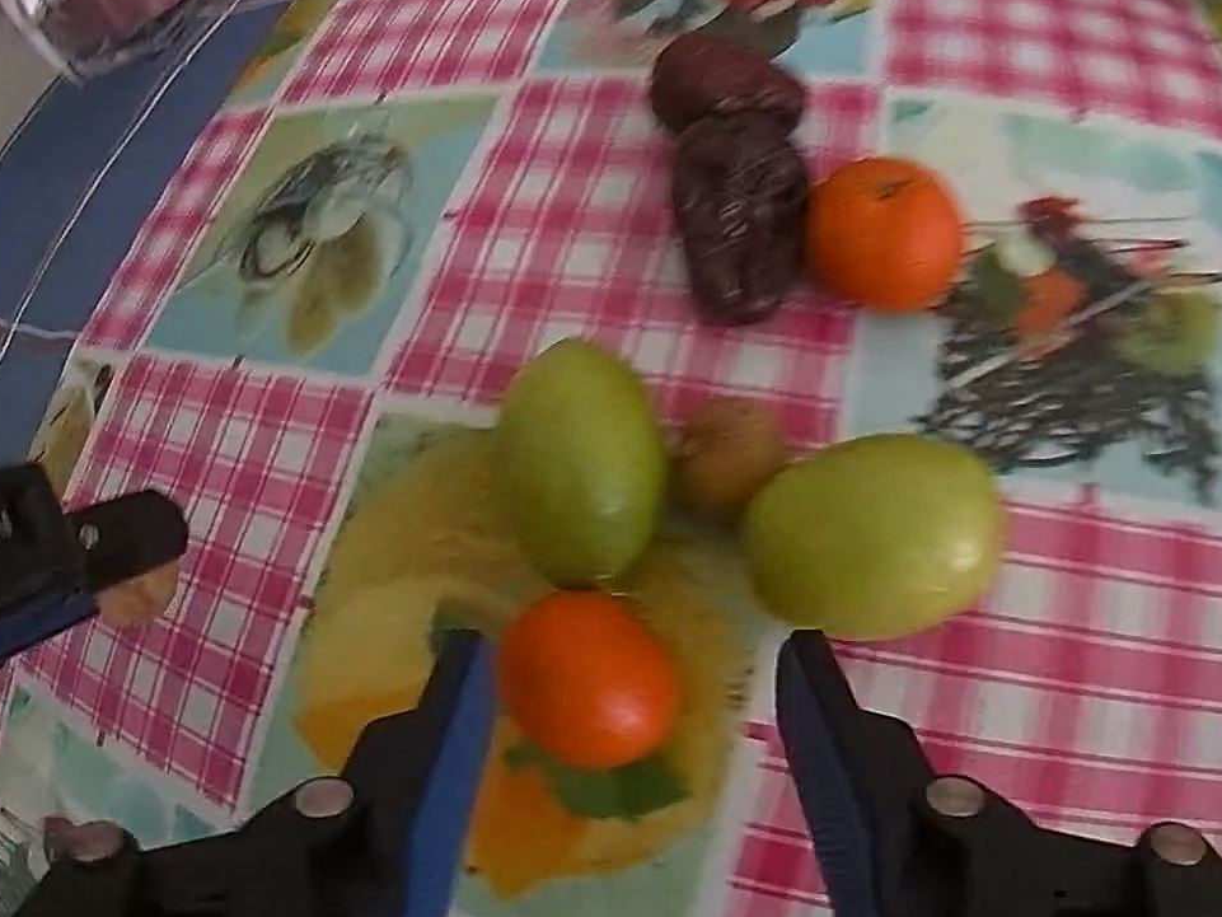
Measured from the camera, the farther of the orange at (585, 681) and the dark wrinkled date at (741, 182) is the dark wrinkled date.
The width across the orange at (585, 681) works out to thirty-six millimetres.
